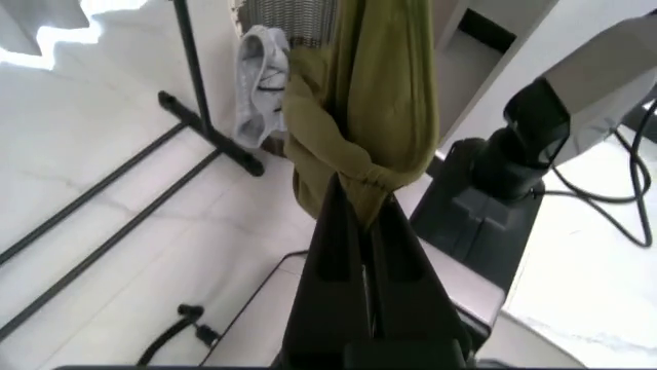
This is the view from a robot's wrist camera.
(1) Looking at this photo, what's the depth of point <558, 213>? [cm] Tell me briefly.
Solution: In camera coordinates, point <558, 213> has a depth of 109 centimeters.
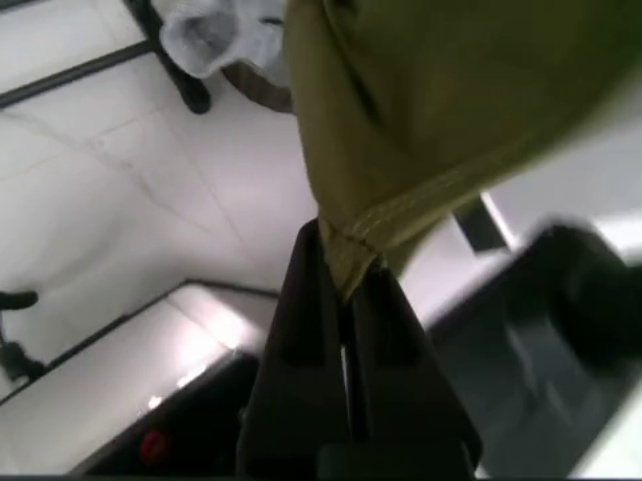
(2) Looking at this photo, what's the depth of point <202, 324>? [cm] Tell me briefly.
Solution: In camera coordinates, point <202, 324> has a depth of 46 centimeters.
